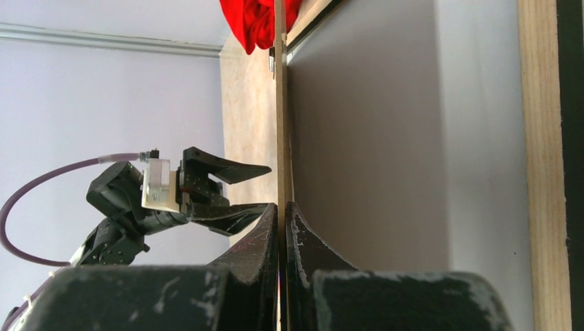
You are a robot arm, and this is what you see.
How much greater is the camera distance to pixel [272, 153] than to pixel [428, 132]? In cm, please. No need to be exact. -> 31 centimeters
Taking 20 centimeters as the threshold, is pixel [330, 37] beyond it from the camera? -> yes
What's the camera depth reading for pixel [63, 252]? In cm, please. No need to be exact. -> 79 centimeters
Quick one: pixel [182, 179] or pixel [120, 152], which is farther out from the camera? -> pixel [120, 152]
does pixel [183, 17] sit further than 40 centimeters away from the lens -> yes
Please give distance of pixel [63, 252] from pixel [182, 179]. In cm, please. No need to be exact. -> 66 centimeters
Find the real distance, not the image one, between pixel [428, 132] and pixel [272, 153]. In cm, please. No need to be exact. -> 33 centimeters
